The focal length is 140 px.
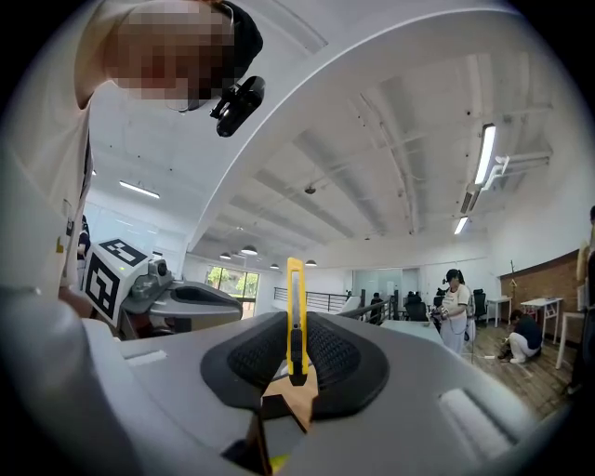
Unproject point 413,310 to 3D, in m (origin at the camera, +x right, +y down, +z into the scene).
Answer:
(2.255, 1.367, 2.118)

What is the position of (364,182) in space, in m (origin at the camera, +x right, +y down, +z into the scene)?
(1.513, -1.316, 2.860)

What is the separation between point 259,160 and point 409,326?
268.3 cm

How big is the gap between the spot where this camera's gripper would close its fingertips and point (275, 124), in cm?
94.7

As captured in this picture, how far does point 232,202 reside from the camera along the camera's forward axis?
12.985 feet

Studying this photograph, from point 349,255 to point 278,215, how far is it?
360.6cm

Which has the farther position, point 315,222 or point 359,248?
point 359,248

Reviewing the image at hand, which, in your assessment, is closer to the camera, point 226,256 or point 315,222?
point 315,222

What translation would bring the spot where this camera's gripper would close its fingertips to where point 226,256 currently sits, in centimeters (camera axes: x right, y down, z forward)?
(-327.5, 64.3, 594.4)

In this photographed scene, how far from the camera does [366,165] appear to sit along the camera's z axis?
241.1 cm

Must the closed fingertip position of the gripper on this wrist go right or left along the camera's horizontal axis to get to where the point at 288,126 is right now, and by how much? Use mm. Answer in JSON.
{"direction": "left", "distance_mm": 47}

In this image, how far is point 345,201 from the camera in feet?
12.36

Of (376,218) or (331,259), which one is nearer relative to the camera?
(376,218)

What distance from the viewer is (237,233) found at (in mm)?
6004

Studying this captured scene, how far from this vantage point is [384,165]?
229.9cm

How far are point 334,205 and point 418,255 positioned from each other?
3605 mm

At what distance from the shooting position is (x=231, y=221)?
5050mm

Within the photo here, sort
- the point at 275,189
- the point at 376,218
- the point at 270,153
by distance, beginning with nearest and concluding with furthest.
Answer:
1. the point at 270,153
2. the point at 275,189
3. the point at 376,218

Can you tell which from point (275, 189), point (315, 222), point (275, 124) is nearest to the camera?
point (275, 124)

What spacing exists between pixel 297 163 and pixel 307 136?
0.70m

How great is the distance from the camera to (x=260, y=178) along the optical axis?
3.08 metres

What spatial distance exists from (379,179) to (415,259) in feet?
11.53

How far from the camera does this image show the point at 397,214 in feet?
12.27

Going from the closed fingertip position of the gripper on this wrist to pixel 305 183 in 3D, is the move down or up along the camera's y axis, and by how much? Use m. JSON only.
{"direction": "up", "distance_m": 1.459}

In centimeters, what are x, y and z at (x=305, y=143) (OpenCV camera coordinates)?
(13.6, -172.2, 219.1)

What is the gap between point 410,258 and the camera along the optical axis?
432.8 cm

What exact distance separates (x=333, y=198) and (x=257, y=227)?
3.28 meters
